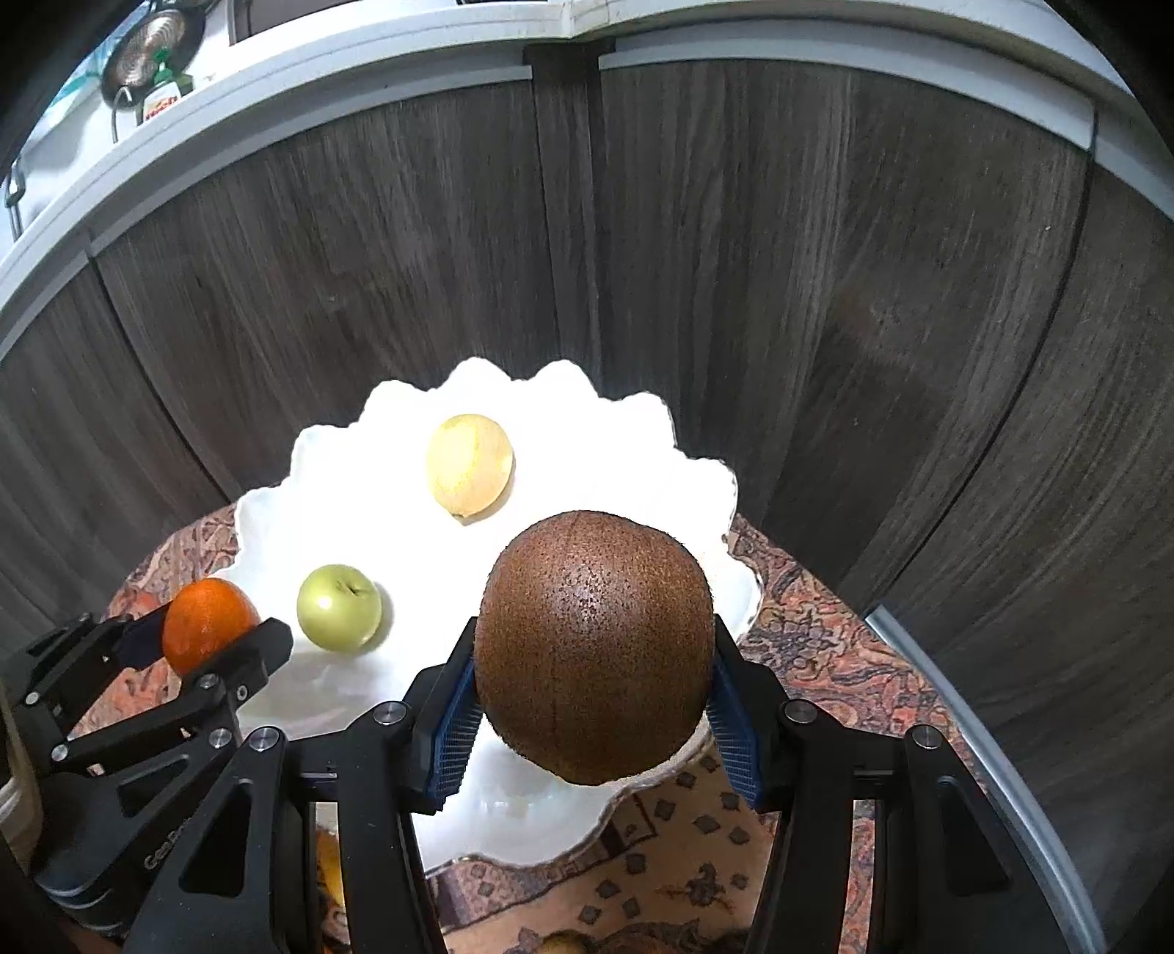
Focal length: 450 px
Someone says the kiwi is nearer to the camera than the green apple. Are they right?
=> yes
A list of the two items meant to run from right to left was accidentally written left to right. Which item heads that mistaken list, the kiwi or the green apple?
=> the green apple
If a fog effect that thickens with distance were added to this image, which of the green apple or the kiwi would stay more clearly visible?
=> the kiwi
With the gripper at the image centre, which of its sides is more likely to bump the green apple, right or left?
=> left
